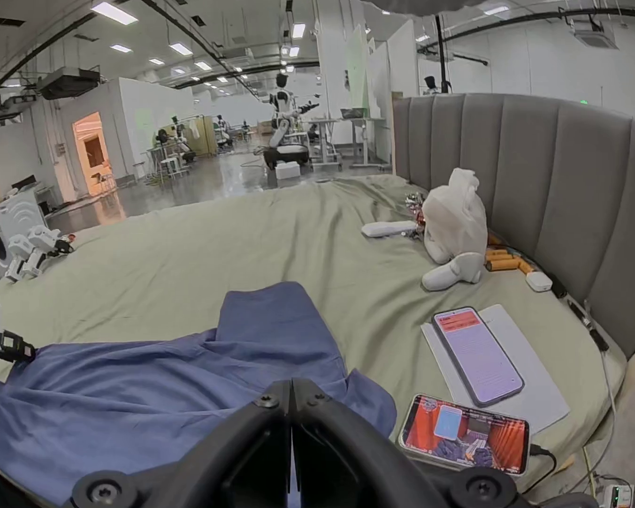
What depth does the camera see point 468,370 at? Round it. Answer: 11 in
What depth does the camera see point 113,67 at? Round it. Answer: 183 in
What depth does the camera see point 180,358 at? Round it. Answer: 13 in
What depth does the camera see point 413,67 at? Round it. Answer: 83 in
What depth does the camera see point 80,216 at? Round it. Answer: 149 in
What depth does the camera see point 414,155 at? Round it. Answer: 37 in
